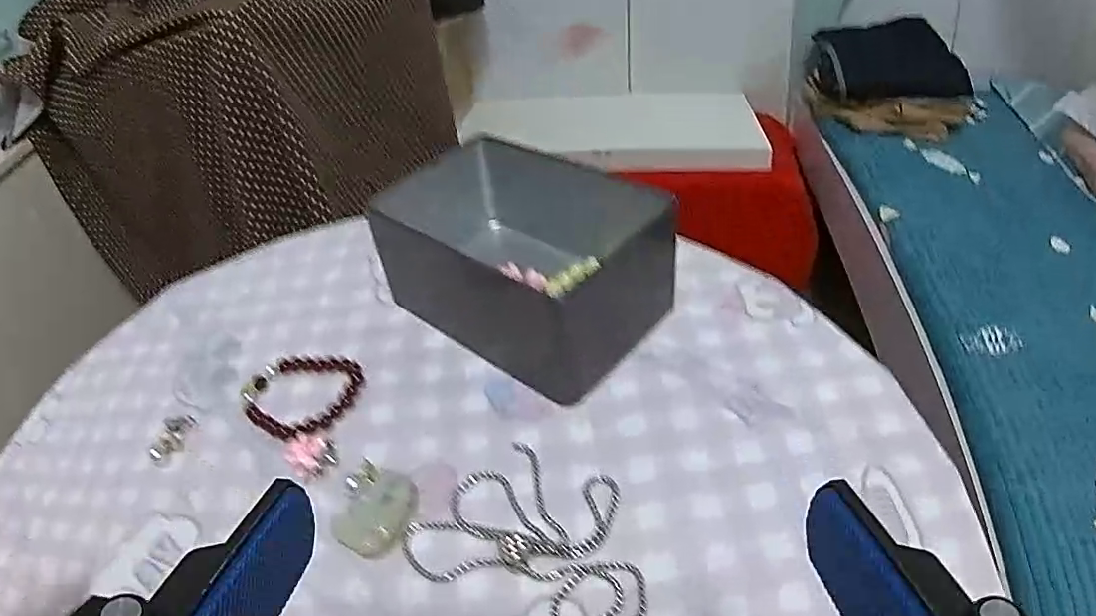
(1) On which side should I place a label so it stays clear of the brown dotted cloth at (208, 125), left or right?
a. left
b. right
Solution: b
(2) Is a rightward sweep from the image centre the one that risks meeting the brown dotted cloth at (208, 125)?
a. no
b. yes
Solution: a
